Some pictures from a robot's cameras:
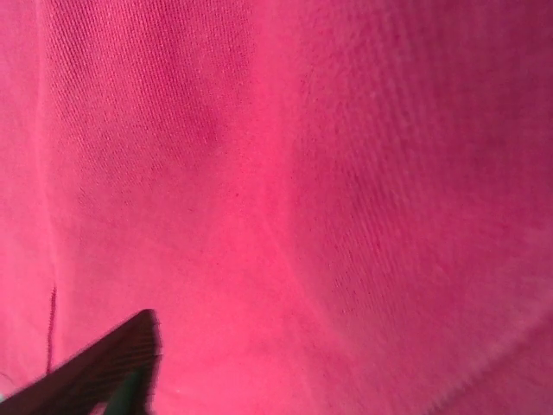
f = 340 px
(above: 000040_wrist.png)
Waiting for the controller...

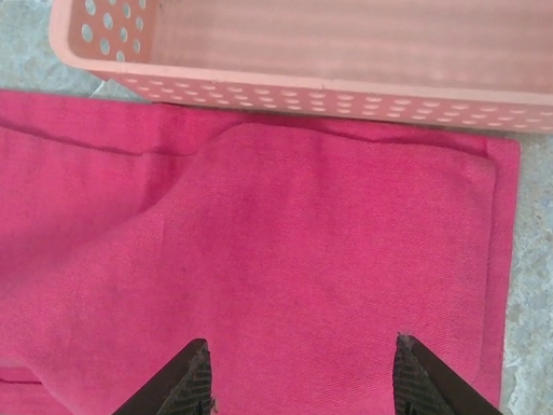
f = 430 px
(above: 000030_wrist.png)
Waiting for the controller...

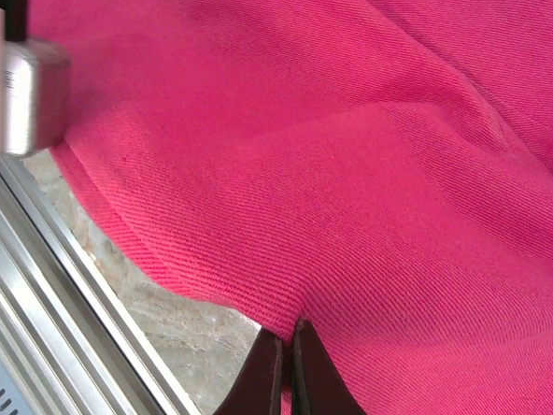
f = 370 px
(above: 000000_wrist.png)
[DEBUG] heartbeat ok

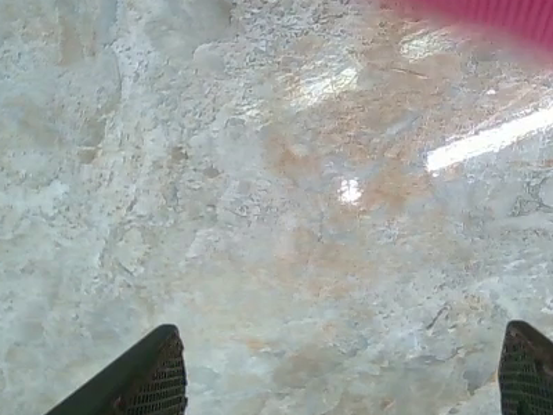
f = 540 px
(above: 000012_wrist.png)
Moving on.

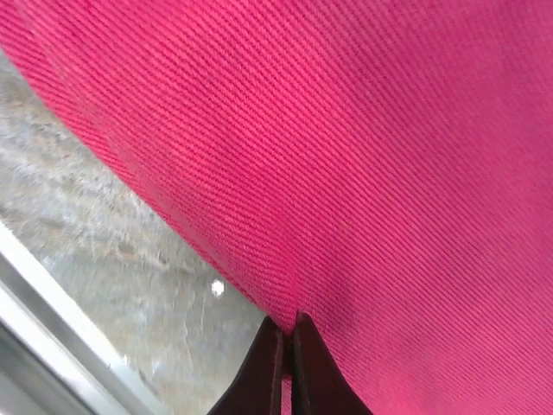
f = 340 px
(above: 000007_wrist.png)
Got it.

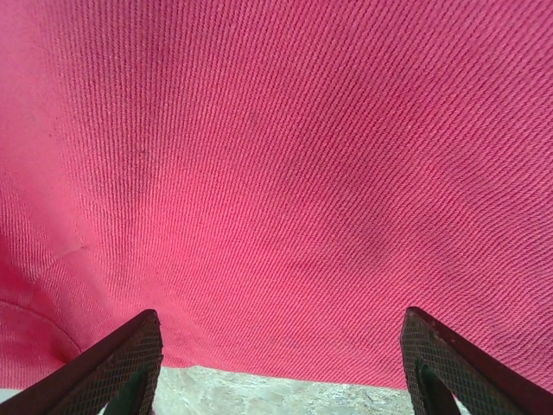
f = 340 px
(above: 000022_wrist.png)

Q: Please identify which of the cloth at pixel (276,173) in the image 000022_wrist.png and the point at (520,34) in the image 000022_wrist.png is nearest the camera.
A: The point at (520,34) in the image 000022_wrist.png is closest.
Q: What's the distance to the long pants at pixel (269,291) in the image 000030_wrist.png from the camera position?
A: Close to 27.2cm.
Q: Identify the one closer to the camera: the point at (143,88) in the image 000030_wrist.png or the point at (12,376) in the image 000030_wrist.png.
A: Should be the point at (143,88) in the image 000030_wrist.png.
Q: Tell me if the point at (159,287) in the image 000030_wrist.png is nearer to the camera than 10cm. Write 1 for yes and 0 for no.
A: 0
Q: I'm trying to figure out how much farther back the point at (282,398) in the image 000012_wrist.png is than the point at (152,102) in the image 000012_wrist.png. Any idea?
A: 9.1cm.
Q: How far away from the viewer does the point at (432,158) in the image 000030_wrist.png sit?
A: I'd say 25.9cm.
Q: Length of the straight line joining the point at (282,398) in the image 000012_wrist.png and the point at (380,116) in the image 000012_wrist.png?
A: About 16.4cm.
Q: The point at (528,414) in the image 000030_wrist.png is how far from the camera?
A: 24.9cm from the camera.
